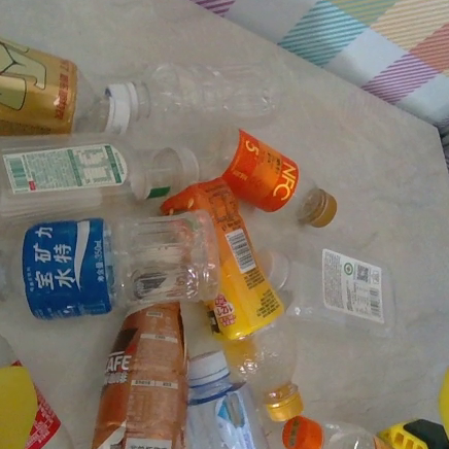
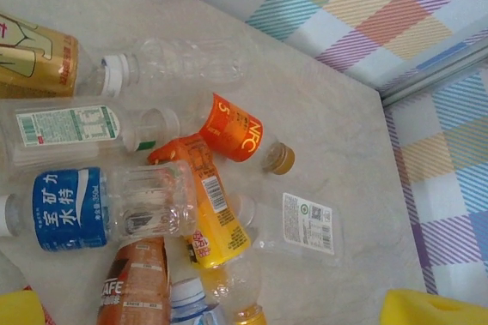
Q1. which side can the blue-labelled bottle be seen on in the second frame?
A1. left

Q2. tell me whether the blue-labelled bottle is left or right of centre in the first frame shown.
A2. left

